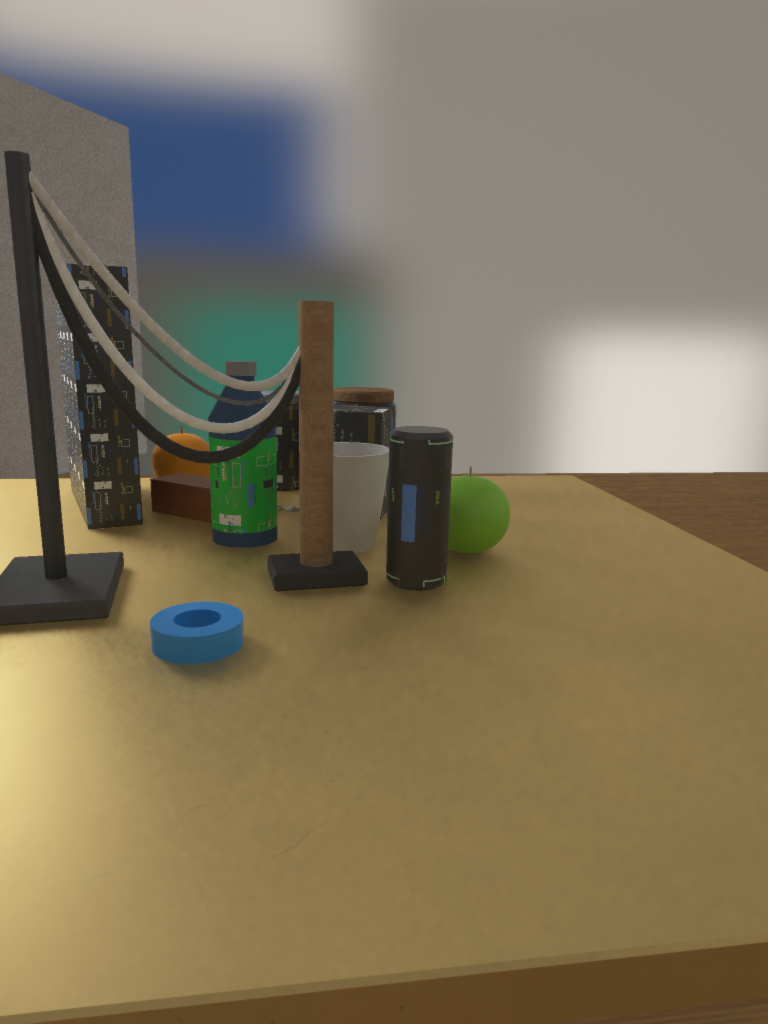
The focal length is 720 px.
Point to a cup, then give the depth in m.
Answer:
[358,494], 0.686 m

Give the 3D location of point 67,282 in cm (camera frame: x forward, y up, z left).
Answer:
(52.7, 16.8, 23.2)

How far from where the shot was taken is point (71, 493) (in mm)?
928

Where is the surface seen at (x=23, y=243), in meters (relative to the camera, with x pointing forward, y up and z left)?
(0.510, 0.191, 0.256)

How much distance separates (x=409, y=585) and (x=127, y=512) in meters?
0.353

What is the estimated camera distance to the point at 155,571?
0.642m

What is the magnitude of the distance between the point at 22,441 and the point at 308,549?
188.84 inches

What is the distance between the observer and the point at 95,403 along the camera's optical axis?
74.0 cm

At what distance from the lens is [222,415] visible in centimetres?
69.0

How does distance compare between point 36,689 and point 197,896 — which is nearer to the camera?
point 197,896

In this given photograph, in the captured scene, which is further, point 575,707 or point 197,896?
point 575,707

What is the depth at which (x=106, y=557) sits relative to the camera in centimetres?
62.9

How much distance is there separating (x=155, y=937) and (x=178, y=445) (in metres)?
0.387

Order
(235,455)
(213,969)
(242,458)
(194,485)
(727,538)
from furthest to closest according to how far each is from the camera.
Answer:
1. (727,538)
2. (194,485)
3. (242,458)
4. (235,455)
5. (213,969)

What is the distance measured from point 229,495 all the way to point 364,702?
339mm

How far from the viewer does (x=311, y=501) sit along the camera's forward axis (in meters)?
0.603

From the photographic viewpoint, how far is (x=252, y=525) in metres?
0.714

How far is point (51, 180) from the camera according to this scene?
4799mm

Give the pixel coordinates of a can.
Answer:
(418, 506)
